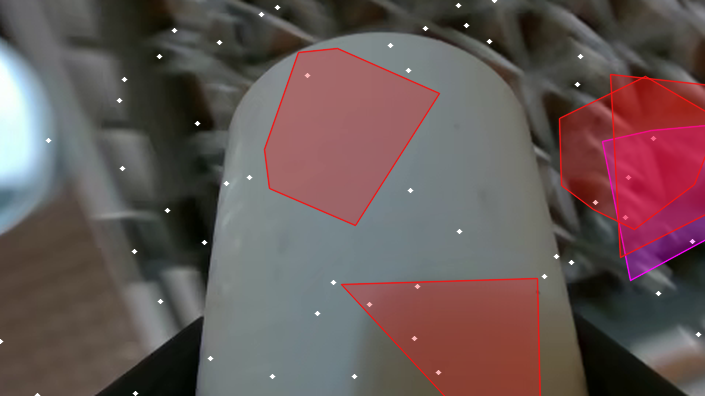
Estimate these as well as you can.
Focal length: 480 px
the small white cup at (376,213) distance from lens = 0.071 m.
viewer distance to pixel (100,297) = 0.309 m.
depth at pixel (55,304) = 0.310 m.
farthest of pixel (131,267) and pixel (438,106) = Pixel (131,267).
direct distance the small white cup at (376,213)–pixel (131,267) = 0.171 m.
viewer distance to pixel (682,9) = 0.266 m.
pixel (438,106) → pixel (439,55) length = 0.012 m.
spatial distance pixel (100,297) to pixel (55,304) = 0.029 m.
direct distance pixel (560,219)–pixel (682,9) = 0.144 m.
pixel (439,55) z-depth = 0.086 m.
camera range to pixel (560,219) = 0.284 m.
